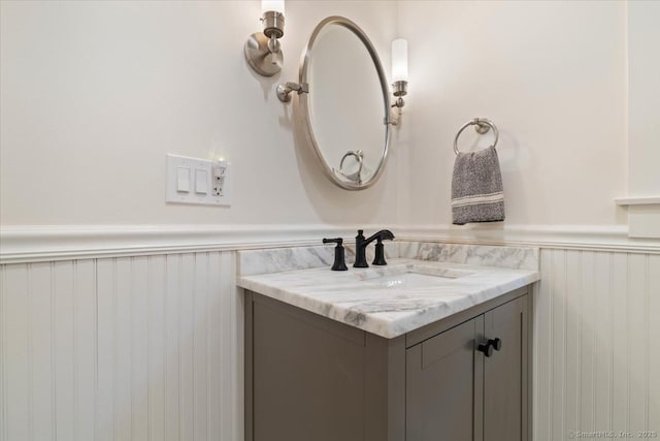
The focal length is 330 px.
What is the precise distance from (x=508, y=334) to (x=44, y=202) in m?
1.17

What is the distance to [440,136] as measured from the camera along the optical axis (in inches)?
51.8

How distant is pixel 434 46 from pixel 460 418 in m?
1.30

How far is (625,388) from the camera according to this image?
90 cm

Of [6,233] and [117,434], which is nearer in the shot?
[6,233]

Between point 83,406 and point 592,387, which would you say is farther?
point 592,387

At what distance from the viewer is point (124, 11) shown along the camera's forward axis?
2.50 ft

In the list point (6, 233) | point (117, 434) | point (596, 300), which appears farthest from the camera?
point (596, 300)

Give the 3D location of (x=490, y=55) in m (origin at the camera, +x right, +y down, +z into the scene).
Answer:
(0.58, -0.59, 1.17)

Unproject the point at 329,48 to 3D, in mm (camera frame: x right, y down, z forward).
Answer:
(-2, -618, 1174)

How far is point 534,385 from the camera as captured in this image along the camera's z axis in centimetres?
105

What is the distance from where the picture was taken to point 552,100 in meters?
1.04

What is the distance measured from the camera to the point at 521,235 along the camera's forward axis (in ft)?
3.59

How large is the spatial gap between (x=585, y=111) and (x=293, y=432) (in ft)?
3.95

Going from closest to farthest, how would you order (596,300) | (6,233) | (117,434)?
(6,233), (117,434), (596,300)

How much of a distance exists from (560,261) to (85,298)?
1278mm

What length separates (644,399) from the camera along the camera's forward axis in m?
0.88

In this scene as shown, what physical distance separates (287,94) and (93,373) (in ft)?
2.91

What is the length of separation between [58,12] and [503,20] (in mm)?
1285

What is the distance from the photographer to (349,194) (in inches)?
49.6

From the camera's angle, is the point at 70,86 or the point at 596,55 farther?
the point at 596,55

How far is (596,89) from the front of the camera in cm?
96

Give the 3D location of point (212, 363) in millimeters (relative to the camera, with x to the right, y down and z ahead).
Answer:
(-319, 388, 893)
